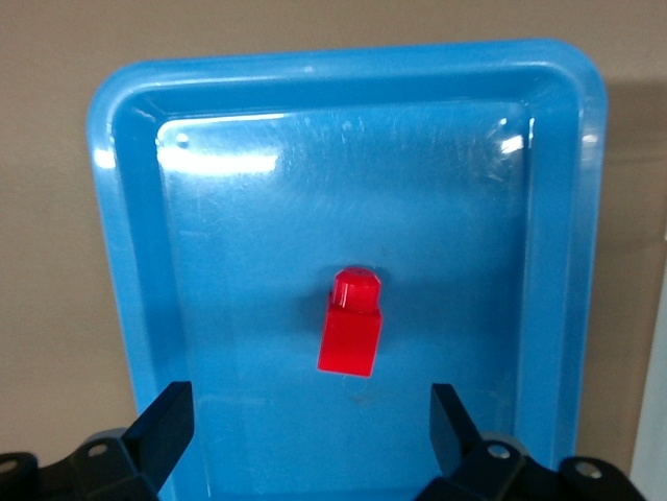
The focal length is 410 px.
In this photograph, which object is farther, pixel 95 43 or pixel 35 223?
pixel 35 223

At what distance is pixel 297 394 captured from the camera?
0.882ft

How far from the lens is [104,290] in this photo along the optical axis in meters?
0.253

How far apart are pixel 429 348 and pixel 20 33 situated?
0.297 metres

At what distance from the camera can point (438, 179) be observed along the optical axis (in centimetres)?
23.6

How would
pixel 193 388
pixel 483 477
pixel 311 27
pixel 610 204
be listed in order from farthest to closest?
pixel 193 388
pixel 610 204
pixel 311 27
pixel 483 477

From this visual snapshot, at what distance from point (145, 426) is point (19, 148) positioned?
0.206 m

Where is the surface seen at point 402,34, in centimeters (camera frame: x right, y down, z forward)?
(3.6, -12.1, 22.0)

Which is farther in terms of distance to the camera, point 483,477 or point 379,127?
point 379,127

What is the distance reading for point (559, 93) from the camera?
20.5cm

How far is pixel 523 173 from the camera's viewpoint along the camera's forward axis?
0.770 ft

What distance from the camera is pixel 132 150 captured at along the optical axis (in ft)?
0.706

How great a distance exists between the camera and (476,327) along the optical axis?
10.13 inches

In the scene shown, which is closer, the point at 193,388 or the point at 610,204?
the point at 610,204

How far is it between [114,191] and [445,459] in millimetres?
198

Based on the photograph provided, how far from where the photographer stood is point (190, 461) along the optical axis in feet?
0.878

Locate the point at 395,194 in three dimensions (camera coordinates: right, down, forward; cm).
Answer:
(3.5, -3.6, 23.8)

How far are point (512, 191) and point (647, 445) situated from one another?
0.661 ft

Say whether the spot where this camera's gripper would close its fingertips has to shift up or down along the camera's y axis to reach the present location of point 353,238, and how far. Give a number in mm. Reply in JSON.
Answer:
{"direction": "up", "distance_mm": 72}

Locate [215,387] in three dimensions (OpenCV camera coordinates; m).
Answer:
(-0.081, 0.088, 0.267)

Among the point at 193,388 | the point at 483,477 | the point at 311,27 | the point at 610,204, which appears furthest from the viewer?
the point at 193,388

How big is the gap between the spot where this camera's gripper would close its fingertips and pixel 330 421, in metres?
0.121

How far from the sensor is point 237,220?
241mm

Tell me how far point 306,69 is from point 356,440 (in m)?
0.234

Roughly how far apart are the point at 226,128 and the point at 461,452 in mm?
198

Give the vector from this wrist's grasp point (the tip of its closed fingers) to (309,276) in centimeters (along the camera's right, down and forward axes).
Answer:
(-0.7, -4.9, 8.6)

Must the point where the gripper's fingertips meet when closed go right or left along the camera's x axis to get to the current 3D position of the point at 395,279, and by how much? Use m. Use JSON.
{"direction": "right", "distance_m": 0.047}
